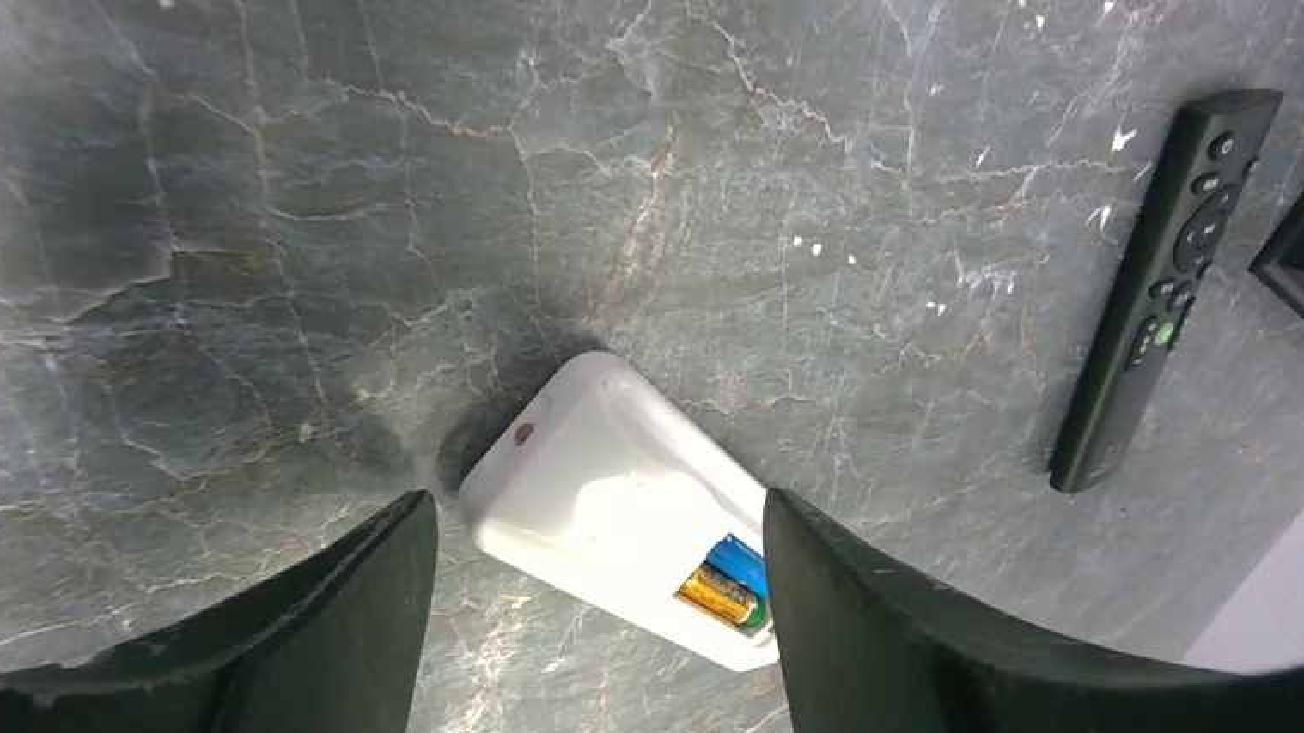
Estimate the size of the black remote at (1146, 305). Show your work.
Real span ~ 15.1 cm
Edge pixels: (1070, 491), (1235, 91)
Apparent span = sqrt((1235 - 1070)**2 + (491 - 91)**2) = 433 px
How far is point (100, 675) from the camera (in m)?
0.063
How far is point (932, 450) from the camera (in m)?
0.253
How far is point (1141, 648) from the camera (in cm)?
56.9
